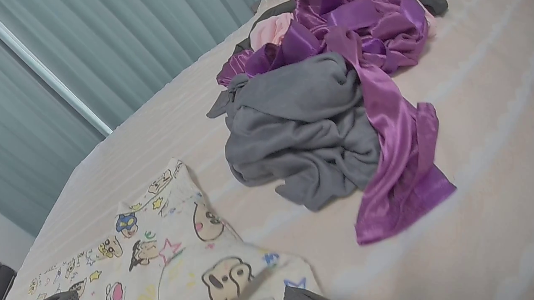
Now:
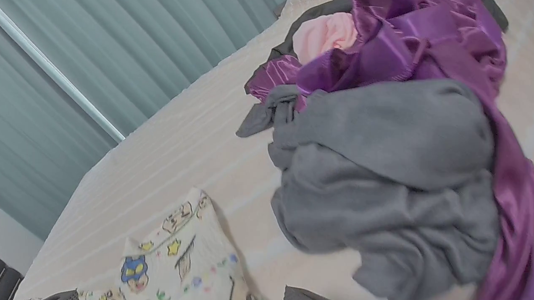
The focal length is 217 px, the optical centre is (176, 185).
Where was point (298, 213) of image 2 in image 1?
[231, 150]
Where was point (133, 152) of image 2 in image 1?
[121, 142]
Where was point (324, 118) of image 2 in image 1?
[251, 90]
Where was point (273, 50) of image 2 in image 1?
[237, 45]
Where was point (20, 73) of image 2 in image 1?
[9, 72]
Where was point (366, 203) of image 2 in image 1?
[270, 135]
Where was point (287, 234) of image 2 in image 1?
[236, 175]
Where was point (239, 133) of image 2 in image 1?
[209, 114]
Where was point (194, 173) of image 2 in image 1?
[174, 149]
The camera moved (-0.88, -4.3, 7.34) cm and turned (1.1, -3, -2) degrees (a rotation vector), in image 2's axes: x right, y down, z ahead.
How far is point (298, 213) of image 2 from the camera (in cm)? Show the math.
In image 1: (231, 150)
Lens distortion: too large to triangulate
Depth ≈ 11.6 cm
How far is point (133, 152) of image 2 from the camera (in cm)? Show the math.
In image 1: (121, 142)
Lens distortion: small
With the camera's turn undone = (121, 142) rotated by (-1.1, 3, 2) degrees = (135, 145)
Shift in y = 145 − 152 = -7 px, too small to triangulate
Depth ≈ 78.8 cm
